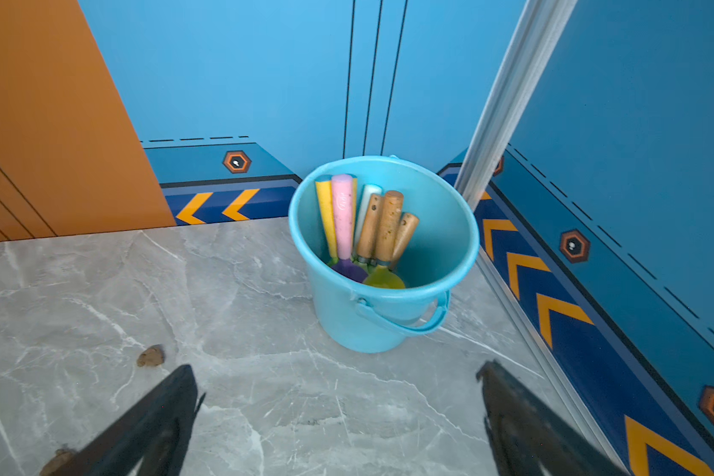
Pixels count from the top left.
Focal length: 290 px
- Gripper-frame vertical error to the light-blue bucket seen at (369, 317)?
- 10 centimetres down
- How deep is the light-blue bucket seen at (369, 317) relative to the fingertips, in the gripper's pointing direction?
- about 13 centimetres
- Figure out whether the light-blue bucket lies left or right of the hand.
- right
